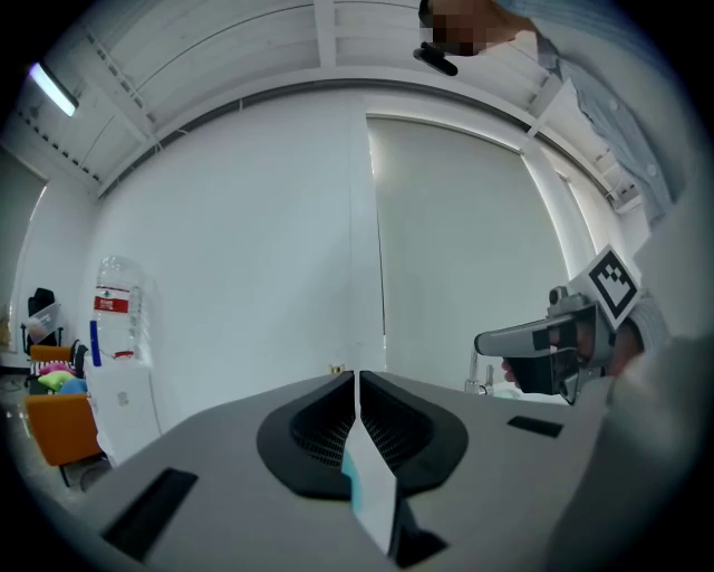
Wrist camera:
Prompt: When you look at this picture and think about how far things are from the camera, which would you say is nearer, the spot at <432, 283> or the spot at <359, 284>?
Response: The spot at <359, 284>.

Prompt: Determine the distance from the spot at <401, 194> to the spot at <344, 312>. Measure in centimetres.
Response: Approx. 68.5 cm.

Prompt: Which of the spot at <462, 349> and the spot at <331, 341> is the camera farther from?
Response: The spot at <462, 349>.

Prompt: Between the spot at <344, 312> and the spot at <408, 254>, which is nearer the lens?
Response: The spot at <344, 312>.

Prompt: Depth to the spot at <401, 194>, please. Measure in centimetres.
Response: Approx. 80.0 cm.

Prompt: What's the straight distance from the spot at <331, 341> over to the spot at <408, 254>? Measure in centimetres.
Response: Approx. 50.3 cm.

